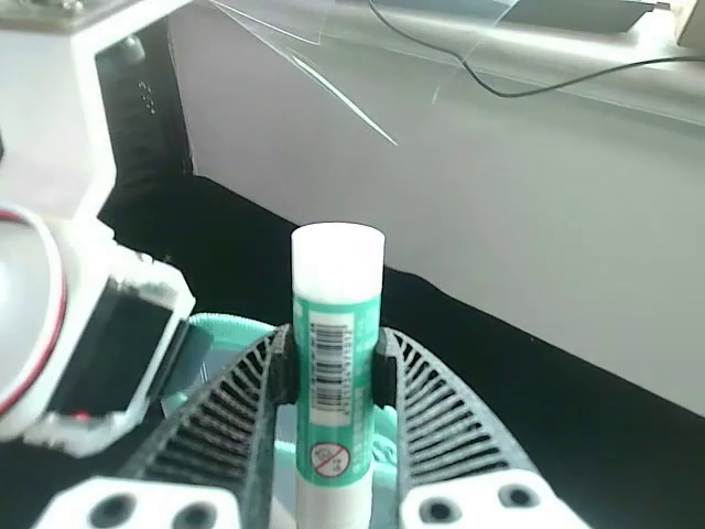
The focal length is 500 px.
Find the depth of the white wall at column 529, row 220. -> 36.1 centimeters
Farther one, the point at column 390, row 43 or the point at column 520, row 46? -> the point at column 390, row 43
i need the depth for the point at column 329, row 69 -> 38.7 centimeters
